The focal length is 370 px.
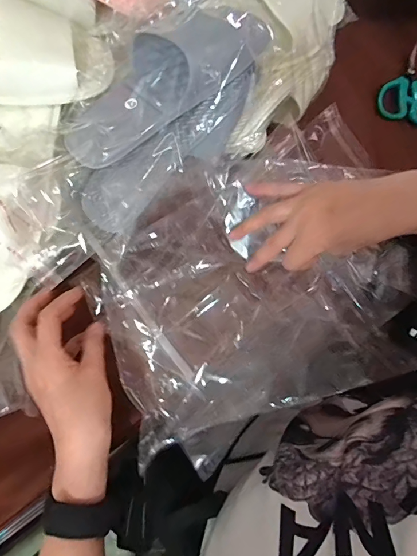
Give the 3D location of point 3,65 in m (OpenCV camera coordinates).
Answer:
(-0.196, -0.203, 0.360)

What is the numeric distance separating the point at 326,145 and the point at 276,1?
17.1 cm

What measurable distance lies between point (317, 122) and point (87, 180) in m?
0.28

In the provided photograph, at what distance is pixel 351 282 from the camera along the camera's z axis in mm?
387

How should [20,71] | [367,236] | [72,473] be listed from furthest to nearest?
[20,71]
[367,236]
[72,473]

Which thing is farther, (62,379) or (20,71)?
(20,71)

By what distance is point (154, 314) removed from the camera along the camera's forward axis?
0.39 m

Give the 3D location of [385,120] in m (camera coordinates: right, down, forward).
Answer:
(0.251, -0.223, 0.521)

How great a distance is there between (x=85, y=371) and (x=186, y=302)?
0.12 m

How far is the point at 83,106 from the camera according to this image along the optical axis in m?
0.38

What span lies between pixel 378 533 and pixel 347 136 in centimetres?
41.6

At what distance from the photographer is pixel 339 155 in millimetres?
467

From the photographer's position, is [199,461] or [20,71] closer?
[199,461]

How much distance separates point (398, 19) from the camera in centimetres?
56.7

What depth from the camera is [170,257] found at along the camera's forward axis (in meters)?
0.40

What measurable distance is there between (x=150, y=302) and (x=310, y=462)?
210mm

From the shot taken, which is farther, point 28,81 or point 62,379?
point 28,81

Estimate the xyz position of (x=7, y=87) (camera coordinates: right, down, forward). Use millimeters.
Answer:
(-196, -186, 367)

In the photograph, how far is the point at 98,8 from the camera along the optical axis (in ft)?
1.43

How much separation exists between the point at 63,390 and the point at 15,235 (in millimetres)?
140

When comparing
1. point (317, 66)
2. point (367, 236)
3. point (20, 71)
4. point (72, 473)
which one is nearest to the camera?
point (72, 473)

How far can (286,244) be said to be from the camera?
0.35m

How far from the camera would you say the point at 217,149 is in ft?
1.30
